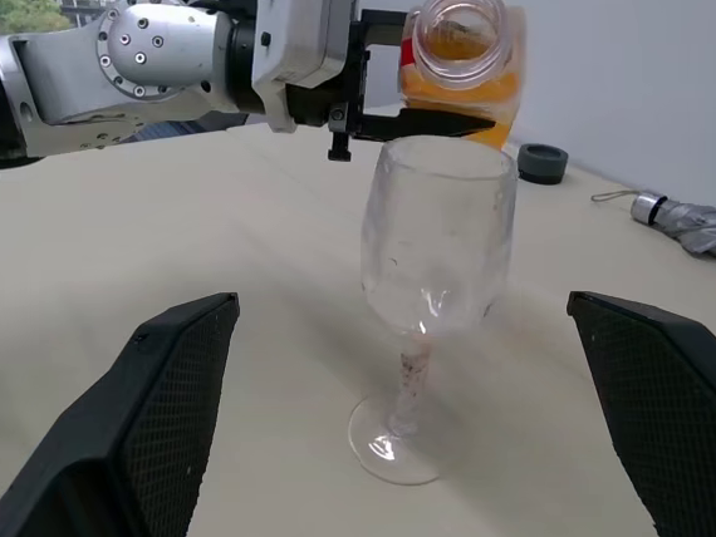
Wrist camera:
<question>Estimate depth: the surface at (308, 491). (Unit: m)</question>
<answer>roughly 0.267 meters</answer>
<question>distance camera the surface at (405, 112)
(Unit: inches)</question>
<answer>roughly 10.3 inches</answer>
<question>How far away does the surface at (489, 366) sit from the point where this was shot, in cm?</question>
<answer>roughly 35.6 centimeters</answer>
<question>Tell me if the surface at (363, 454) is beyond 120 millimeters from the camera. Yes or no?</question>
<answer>yes</answer>
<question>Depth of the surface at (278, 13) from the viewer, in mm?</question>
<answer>roughly 209 millimeters</answer>
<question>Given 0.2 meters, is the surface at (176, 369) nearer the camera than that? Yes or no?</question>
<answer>yes</answer>
